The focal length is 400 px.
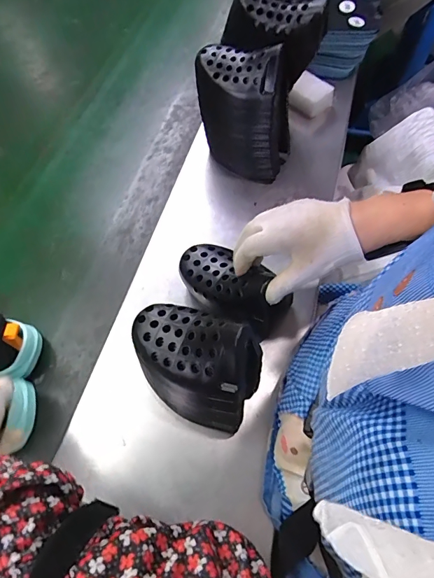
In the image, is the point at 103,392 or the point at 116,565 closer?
the point at 116,565

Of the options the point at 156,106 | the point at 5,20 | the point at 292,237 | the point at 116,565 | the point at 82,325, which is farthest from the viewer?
the point at 5,20

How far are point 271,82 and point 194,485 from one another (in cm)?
48.3

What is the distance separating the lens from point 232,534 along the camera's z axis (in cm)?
24.2

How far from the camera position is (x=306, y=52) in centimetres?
50.4

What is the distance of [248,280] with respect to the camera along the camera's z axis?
414mm

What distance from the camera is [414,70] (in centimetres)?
121.2

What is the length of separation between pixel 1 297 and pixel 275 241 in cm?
38.1

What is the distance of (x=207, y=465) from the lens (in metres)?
0.420

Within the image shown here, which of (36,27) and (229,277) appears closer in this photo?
(229,277)

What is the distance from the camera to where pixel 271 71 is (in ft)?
1.610

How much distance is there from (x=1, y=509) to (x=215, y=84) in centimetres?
50.7

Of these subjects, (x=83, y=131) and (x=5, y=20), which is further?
(x=5, y=20)

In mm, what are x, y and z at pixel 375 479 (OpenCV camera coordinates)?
(81, 98, 202)

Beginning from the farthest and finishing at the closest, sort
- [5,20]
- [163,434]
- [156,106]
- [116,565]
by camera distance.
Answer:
[5,20] → [156,106] → [163,434] → [116,565]

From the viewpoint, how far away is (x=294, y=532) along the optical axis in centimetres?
34.8

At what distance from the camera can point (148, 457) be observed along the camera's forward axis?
41.8 cm

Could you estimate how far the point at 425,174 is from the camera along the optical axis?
0.687 meters

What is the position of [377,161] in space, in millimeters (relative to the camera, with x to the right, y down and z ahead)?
(311, -246, 765)

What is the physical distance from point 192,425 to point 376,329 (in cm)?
29.6

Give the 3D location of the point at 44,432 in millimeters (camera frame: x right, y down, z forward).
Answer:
(-193, 160, 442)

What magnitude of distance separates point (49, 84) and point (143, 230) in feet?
1.485

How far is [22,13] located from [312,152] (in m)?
0.786
